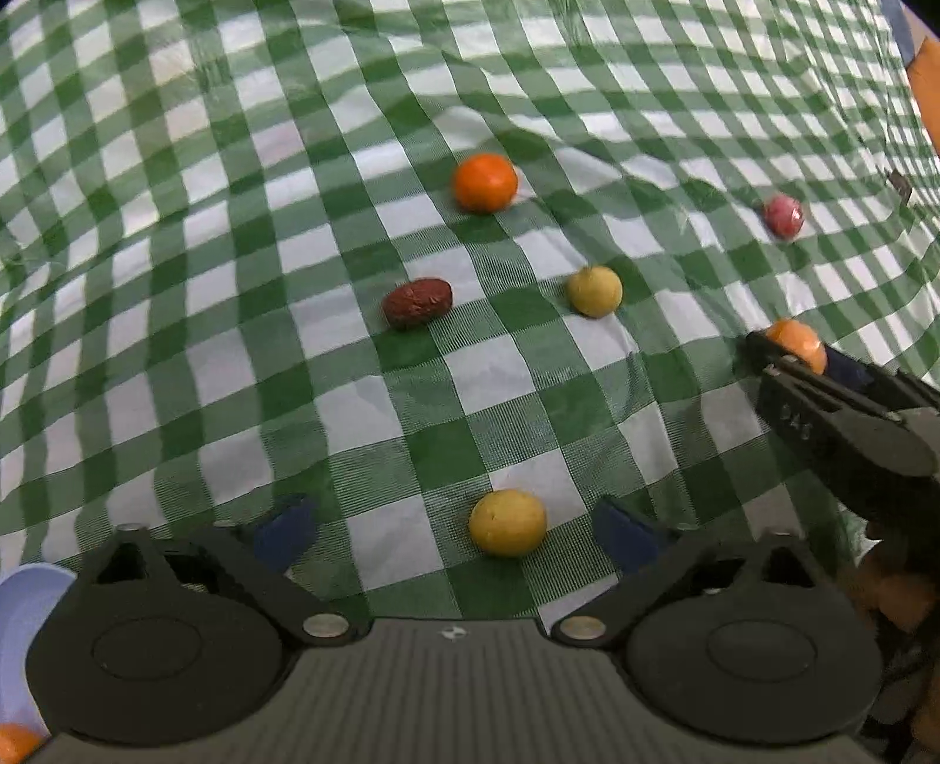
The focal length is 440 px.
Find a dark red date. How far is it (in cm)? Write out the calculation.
Pixel: (418, 301)
Endpoints: (384, 315), (451, 290)
Apparent span = √((451 − 384)² + (315 − 290)²) = 72 px
Real span ≈ 3.3 cm
Distance = focal length × real span / apparent span = 440 × 3.3 / 72 = 20.2 cm
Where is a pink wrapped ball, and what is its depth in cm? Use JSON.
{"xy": [783, 215], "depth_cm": 22.6}
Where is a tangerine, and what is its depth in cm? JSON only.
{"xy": [485, 183], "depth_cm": 21.7}
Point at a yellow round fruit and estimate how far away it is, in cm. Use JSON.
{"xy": [509, 523], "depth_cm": 14.6}
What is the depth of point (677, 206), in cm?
23.1
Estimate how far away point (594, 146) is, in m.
0.26
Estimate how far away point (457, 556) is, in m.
0.16
